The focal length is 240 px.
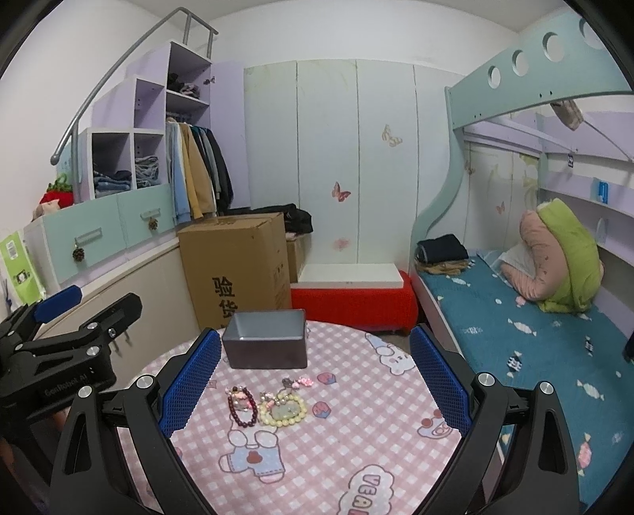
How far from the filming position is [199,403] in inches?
12.71

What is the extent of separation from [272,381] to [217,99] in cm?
176.3

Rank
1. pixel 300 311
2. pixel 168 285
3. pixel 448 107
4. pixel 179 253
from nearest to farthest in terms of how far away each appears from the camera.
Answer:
1. pixel 300 311
2. pixel 168 285
3. pixel 179 253
4. pixel 448 107

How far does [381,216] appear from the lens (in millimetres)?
1609

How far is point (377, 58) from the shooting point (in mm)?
1202

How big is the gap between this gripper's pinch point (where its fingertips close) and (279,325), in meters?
0.37

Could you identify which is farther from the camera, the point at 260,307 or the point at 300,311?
the point at 260,307

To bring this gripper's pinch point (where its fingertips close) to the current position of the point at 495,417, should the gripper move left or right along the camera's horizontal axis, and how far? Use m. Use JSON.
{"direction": "right", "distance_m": 0.052}

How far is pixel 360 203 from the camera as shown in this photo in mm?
1600

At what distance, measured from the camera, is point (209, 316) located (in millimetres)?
1177

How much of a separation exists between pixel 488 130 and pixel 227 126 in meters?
1.84

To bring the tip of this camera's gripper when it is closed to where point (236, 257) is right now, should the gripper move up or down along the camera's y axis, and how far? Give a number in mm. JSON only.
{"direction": "up", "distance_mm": 64}

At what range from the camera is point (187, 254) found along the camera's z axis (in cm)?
105.8

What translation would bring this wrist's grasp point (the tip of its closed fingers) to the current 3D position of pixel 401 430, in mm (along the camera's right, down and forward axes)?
(122, 196, 138)

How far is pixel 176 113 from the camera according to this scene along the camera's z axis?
127.5 cm

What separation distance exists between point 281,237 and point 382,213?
76.7 centimetres

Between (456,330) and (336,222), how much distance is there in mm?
1066

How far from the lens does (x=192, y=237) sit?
101.9 centimetres

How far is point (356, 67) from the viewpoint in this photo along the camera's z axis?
125.2 centimetres

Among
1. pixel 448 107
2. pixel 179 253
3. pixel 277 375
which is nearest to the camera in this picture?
pixel 277 375

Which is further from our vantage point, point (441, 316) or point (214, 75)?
point (214, 75)

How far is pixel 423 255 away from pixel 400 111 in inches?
38.03

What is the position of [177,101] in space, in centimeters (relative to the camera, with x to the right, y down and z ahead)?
(-83.9, -100.8, 110.4)

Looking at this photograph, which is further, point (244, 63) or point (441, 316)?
point (244, 63)

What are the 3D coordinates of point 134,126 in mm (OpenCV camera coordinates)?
(-1041, -806, 980)

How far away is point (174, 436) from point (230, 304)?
2.929 feet

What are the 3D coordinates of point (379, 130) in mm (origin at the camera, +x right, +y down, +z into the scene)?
(439, -874, 1403)
